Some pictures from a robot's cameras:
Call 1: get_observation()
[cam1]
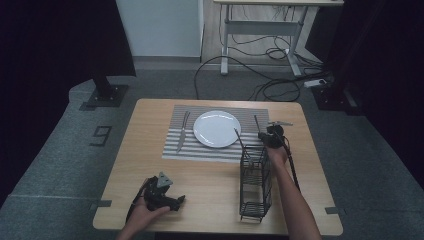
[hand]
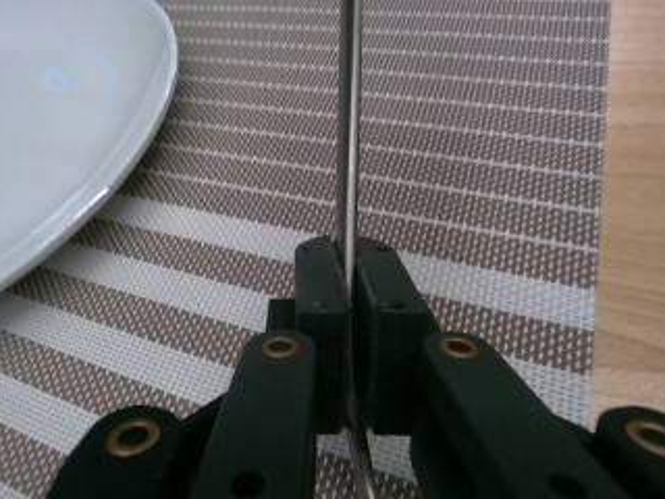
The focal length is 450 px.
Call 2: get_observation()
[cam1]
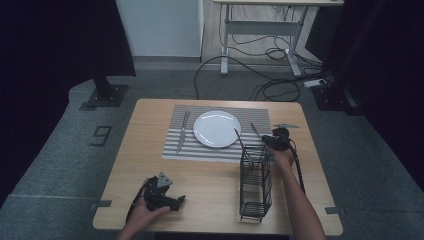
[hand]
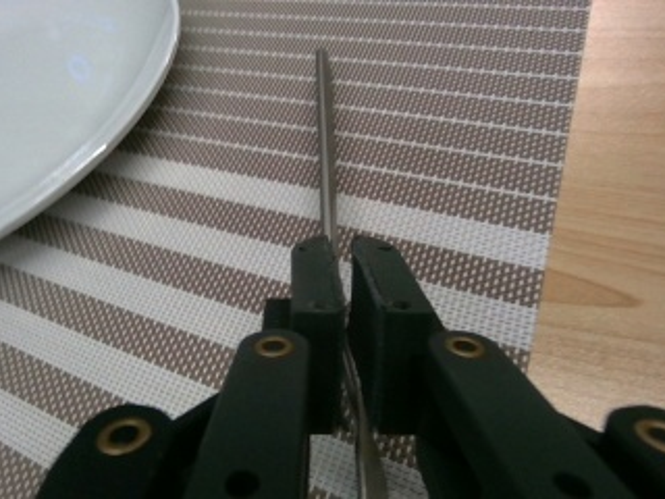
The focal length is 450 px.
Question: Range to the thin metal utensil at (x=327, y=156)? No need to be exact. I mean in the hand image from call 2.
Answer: Roughly 15 cm

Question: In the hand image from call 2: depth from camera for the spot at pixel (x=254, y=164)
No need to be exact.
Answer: Roughly 16 cm

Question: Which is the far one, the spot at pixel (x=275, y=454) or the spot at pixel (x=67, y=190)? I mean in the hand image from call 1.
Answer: The spot at pixel (x=67, y=190)

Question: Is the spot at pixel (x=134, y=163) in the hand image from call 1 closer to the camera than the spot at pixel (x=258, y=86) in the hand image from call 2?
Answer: Yes

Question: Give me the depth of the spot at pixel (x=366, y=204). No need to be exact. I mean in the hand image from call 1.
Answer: Roughly 14 cm

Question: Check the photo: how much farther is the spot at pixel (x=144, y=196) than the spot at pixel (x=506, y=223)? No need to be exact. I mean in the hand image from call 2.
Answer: Roughly 3 cm

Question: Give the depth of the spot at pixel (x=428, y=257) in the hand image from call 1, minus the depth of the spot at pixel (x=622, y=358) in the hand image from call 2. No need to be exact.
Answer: 2 cm

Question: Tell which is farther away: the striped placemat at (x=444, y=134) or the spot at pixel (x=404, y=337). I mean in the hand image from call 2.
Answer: The striped placemat at (x=444, y=134)

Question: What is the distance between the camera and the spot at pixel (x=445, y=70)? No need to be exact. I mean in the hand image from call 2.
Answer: Roughly 17 cm

